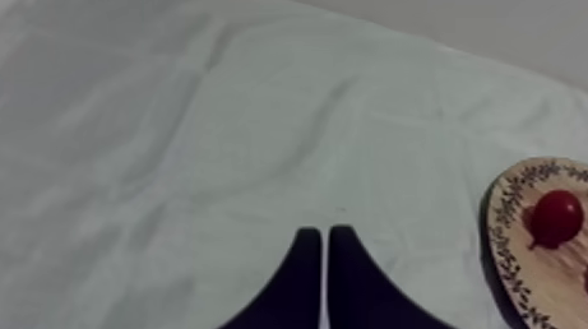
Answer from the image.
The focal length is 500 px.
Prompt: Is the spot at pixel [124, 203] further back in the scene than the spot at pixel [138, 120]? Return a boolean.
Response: false

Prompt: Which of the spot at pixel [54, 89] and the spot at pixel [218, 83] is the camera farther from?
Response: the spot at pixel [218, 83]

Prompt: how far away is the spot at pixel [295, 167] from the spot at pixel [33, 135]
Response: 9.0 inches

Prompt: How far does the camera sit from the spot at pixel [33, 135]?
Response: 14.7 inches

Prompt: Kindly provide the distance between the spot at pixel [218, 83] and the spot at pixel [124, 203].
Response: 7.1 inches

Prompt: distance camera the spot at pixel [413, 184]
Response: 17.4 inches

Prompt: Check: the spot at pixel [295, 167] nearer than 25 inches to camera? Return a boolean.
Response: true

